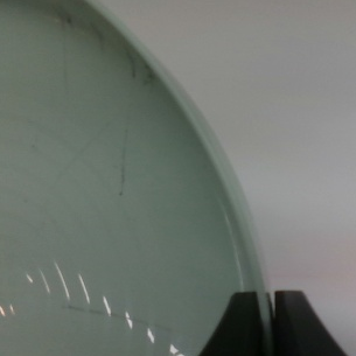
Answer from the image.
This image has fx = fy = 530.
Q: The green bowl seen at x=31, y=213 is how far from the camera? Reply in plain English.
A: Maybe 15.8cm.
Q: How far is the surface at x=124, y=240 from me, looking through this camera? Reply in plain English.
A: Roughly 15.0cm from the viewpoint.
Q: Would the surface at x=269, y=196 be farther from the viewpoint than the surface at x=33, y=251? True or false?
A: True.
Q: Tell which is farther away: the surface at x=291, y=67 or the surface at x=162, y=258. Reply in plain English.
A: Looks like the surface at x=291, y=67.
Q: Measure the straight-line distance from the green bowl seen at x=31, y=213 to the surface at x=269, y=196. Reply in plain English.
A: 17.4cm
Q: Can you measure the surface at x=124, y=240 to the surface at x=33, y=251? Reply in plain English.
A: It's about 2.8cm.
